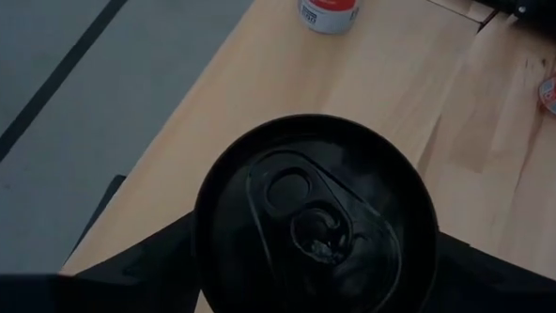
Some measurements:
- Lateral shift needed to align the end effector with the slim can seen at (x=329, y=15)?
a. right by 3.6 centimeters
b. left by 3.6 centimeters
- a
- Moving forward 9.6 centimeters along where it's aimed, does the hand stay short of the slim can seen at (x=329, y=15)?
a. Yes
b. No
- a
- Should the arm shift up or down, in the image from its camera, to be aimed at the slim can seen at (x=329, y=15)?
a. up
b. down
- a
